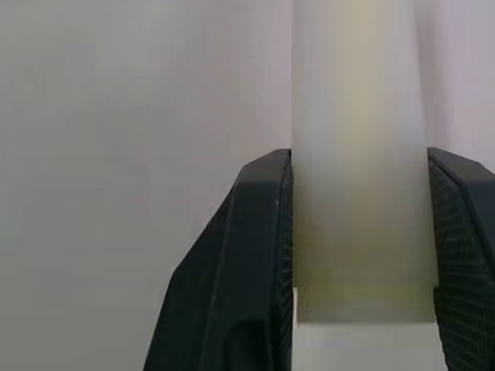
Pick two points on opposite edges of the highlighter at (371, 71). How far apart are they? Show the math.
Physical size ≈ 2.3 cm
Edges: (293, 73), (417, 70)
Size in pixels = sqrt((417 - 293)^2 + (73 - 70)^2) = 124 px
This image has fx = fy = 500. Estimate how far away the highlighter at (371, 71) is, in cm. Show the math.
Distance = focal length * physical size / size in pixels = 500 * 2.3 / 124 = 9.3 cm
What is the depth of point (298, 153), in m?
0.086
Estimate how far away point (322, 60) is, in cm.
9.3
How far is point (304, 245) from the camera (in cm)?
8.0
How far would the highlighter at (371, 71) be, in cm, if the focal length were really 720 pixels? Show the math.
Distance = focal length * physical size / size in pixels = 720 * 2.3 / 124 = 13.4 cm
